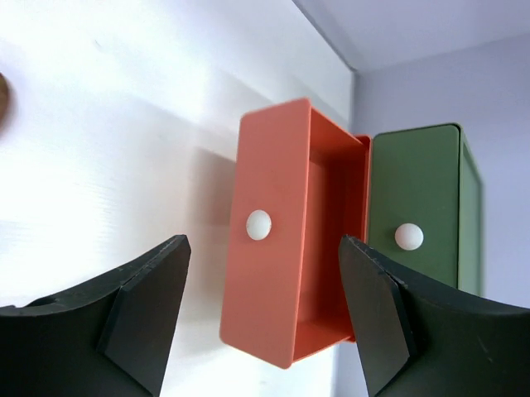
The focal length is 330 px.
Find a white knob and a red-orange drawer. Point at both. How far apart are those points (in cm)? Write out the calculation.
White knob: pixel (409, 235), depth ≈ 25.5 cm
Red-orange drawer: pixel (302, 169), depth ≈ 22.4 cm
Offset across the image ≈ 10.1 cm
Depth offset = 25.5 - 22.4 = 3.1 cm
Total distance = √(offset across the image² + depth offset²) = √(10.1² + 3.1²) = 10.6 cm
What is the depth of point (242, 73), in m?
0.38
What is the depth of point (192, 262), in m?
0.32
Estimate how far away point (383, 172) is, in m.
0.28
